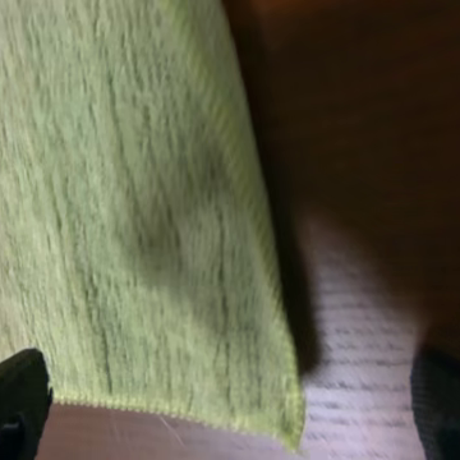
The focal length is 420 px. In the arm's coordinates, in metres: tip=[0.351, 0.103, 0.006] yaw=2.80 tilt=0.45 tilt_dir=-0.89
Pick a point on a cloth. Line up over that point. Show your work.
Cloth: pixel (45, 212)
Where the gripper would land: (250, 345)
Error right in the image ≈ -0.065 m
Error up in the image ≈ 0.032 m
Image right, in the arm's axes = (cos(yaw), sin(yaw)) = (cos(2.80), sin(2.80)) = (-0.942, 0.335)
Image up, in the arm's axes = (-sin(yaw), cos(yaw)) = (-0.335, -0.942)
Move = error right × image right + error up × image up = -0.065 × (-0.942, 0.335) + 0.032 × (-0.335, -0.942) = (0.051, -0.052) m
Target = tip + move = (0.351, 0.103) + (0.051, -0.052) = (0.402, 0.051) m
Distance to move = √(0.051² + (-0.052)²) = 0.073 m
Lined up before the move (within 0.02 m)? 0.073 ≥ 0.02, so no
